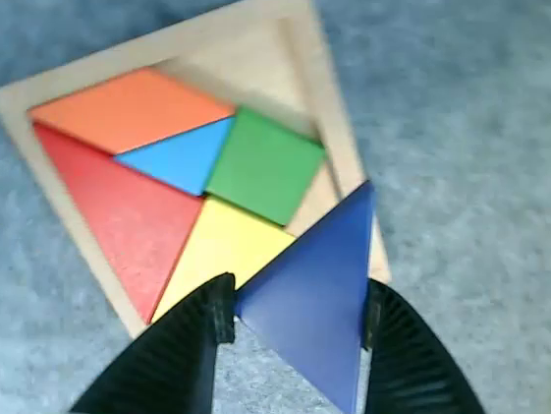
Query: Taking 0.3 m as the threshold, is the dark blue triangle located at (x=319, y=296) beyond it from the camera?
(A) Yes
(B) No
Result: B
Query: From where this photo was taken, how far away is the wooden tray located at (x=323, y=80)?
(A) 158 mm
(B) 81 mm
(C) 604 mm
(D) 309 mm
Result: A
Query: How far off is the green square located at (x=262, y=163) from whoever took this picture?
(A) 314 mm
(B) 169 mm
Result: B
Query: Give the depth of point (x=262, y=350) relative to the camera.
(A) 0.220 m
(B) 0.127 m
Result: A
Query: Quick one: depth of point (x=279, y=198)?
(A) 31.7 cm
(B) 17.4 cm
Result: B
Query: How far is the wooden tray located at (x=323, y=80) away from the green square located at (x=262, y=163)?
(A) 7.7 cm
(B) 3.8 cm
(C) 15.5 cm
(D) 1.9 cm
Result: B
